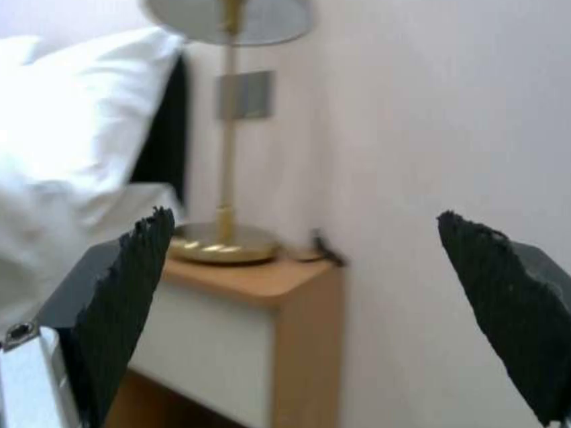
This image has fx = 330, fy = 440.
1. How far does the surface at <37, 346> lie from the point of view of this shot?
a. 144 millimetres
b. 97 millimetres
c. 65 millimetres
c
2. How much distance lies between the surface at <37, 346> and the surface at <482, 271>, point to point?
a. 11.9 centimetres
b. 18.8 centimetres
a
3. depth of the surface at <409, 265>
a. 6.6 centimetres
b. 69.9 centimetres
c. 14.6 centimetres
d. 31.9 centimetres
b
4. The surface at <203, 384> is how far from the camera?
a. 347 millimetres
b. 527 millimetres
b
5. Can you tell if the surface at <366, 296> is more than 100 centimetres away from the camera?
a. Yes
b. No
b
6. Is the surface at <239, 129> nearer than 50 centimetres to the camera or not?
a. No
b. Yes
a
